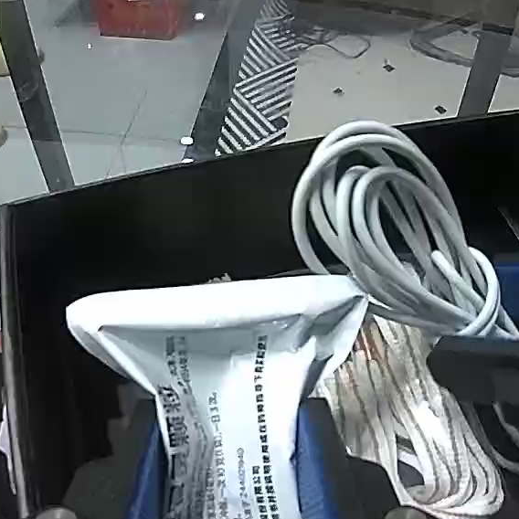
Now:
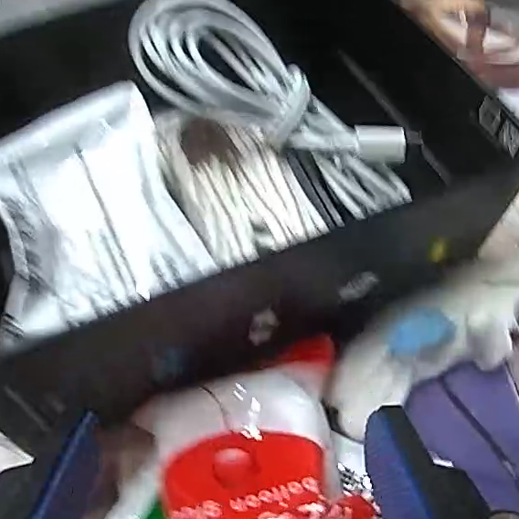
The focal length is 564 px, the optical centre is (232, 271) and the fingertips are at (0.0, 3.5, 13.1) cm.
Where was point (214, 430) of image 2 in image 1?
out of view
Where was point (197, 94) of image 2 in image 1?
[373, 285]
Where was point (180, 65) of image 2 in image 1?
[359, 247]
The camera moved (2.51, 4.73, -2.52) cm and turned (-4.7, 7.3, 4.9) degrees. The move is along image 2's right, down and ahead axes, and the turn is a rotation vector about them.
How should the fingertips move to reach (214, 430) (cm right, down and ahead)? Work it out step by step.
Match in image 1: out of view, so can't triangulate
Depth by eye: about 14.6 cm
Right of the camera: about -0.5 cm
Down from the camera: about 4.3 cm
Offset = (right, down, depth) - fingertips = (-0.5, 4.3, 14.6) - (0.0, 3.5, 13.1) = (-0.5, 0.8, 1.5) cm
Between the fingers? maybe
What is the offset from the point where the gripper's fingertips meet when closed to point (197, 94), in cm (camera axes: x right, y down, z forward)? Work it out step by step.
Match in image 1: (373, 285)
Lens distortion: small
Corrected for the turn = (373, 285) rotated by (4.7, -7.3, -4.9) degrees = (298, 230)
Disparity in y = 230 - 94 = 136 px
Pixels from centre = 230 - 271 = -41 px
Depth = (focal length * move down - pixels from centre * move ahead) / disparity = (564 * 4.73 - (-41) * (-2.52)) / 136 = (2667.72 - 103.32) / 136 = 2564.4 / 136 = 18.9 cm
Right of the camera: about -1.2 cm
Down from the camera: about -6.1 cm
Offset = (right, down, depth) - fingertips = (-1.2, -6.1, 18.9) - (0.0, 3.5, 13.1) = (-1.2, -9.6, 5.8) cm
Between the fingers? no
